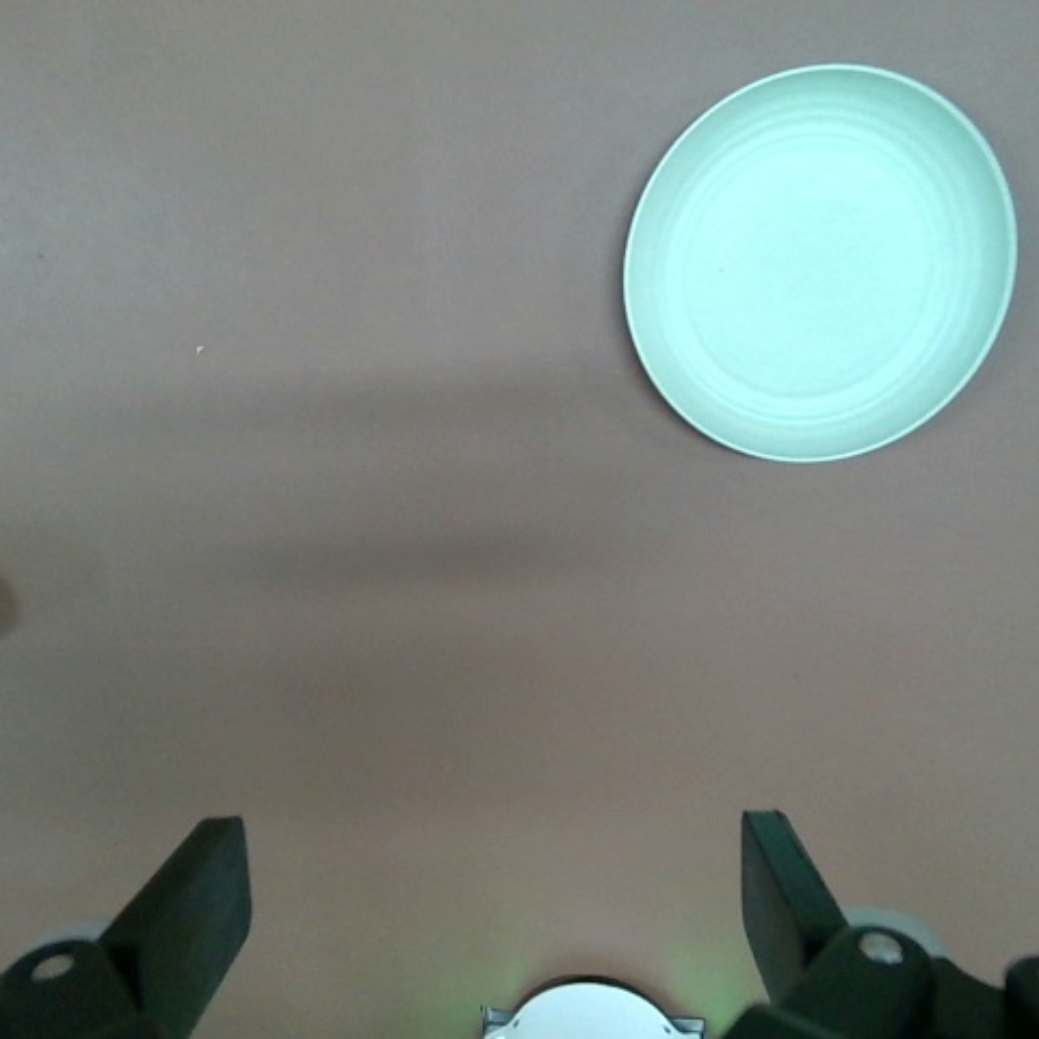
> Please work out how wide the green plate is. Tell me briefly.
Something like 8.9 in.
> Where along the depth axis is the green plate, counting from the camera? Tell me briefly.
Its depth is about 19.9 in.
